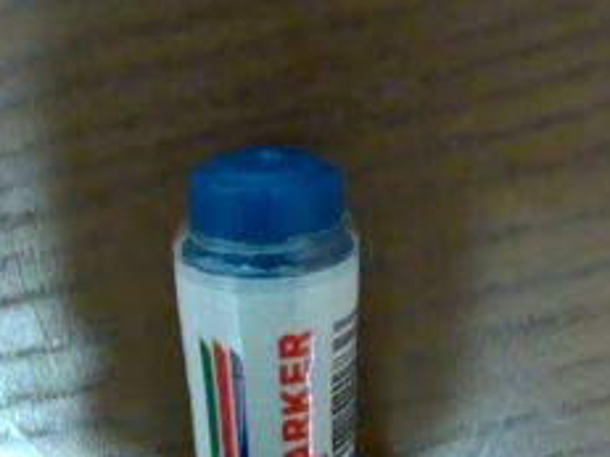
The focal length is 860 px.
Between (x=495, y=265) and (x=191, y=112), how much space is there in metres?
0.033

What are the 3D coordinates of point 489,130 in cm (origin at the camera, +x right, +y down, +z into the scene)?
(1.7, -0.9, 8.0)

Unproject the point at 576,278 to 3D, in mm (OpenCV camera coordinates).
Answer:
(27, 5, 85)

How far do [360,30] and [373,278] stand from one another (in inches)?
0.93

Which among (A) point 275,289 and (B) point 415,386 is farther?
(B) point 415,386

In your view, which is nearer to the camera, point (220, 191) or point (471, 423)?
point (220, 191)

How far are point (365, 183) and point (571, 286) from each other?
23mm

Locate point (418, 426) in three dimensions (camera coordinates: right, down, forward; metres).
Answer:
(0.012, 0.021, 0.090)

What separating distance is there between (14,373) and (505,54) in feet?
0.190

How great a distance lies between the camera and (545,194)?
0.082 m

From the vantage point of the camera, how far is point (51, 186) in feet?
0.267

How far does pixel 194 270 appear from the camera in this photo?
0.227 feet

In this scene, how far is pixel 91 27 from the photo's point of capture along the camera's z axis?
0.077 m

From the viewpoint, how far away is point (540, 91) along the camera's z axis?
7.9 cm

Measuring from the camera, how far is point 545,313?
3.39 inches

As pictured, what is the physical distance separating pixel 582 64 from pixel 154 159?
0.130 ft

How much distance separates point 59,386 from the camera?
8.9 centimetres

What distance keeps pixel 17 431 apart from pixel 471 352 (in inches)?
1.92

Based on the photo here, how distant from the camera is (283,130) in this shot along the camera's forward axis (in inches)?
3.13

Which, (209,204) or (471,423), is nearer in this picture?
(209,204)

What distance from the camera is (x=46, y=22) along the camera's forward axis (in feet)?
0.251
